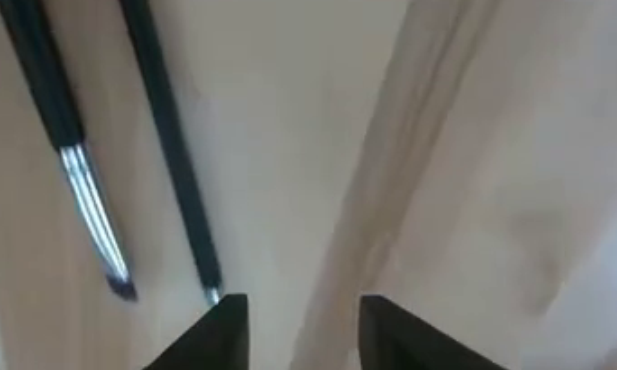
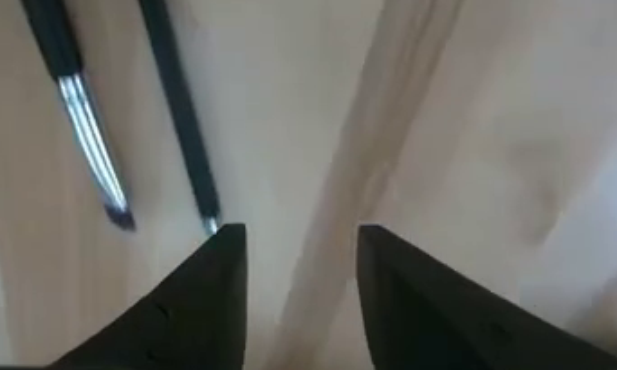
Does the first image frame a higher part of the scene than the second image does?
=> yes
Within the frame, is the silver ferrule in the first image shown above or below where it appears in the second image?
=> below
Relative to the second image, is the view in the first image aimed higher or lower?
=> higher
